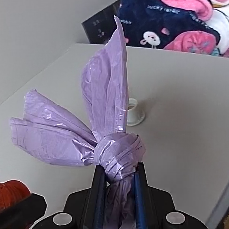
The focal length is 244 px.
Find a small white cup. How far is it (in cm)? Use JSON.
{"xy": [136, 111], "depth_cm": 31.6}
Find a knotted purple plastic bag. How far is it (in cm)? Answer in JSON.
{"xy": [96, 115], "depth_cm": 13.5}
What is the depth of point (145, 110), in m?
0.341
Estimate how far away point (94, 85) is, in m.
0.143
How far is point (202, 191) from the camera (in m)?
0.225
